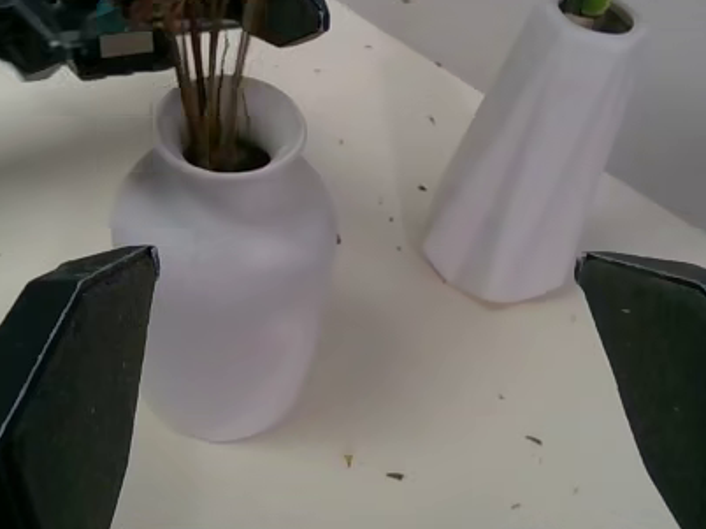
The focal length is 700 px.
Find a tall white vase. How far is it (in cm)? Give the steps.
Pixel: (515, 192)
Edge pixels: (470, 129), (602, 171)
Apparent size = √((602 − 470)² + (171 − 129)²) = 139 px
Physical size ≈ 6.1 cm
Distance = focal length × physical size / apparent size = 700 × 6.1 / 139 = 30.7 cm
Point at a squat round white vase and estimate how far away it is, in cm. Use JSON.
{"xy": [244, 243], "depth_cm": 21.2}
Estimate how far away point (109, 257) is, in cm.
9.7
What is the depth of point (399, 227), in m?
0.38
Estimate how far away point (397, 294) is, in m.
0.35
